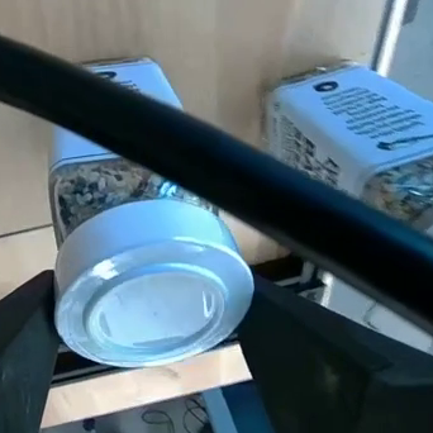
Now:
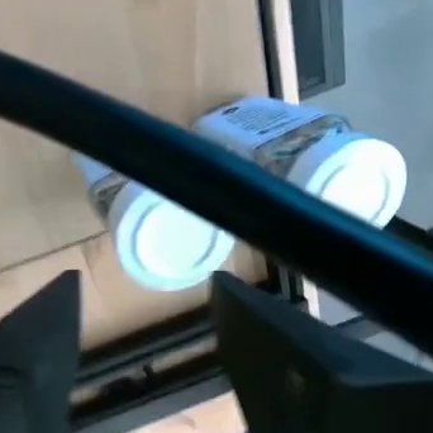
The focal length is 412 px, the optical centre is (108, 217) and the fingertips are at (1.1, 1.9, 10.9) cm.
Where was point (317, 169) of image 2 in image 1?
out of view
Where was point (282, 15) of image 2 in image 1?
out of view
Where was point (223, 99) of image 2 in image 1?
[315, 62]
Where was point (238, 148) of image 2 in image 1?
[341, 164]
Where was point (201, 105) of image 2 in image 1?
[285, 68]
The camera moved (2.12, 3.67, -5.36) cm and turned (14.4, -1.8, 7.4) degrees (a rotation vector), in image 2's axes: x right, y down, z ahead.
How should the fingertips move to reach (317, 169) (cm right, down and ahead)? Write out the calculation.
Match in image 1: out of view, so can't triangulate
Depth ≈ 15.1 cm
Right of the camera = (x - centre x) · depth / focal length = (317 - 108) · 15.1 / 412 = 7.7 cm
Down from the camera = (y - centre y) · depth / focal length = (169 - 217) · 15.1 / 412 = -1.8 cm
Offset = (right, down, depth) - fingertips = (7.7, -1.8, 15.1) - (1.1, 1.9, 10.9) = (6.6, -3.7, 4.2) cm
Between the fingers? no
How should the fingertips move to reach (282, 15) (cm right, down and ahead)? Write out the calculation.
Match in image 1: out of view, so can't triangulate
Depth ≈ 25.5 cm
Right of the camera ≈ 10.9 cm
Down from the camera ≈ -12.6 cm
Offset = (right, down, depth) - fingertips = (10.9, -12.6, 25.5) - (1.1, 1.9, 10.9) = (9.8, -14.5, 14.6) cm
Between the fingers? no
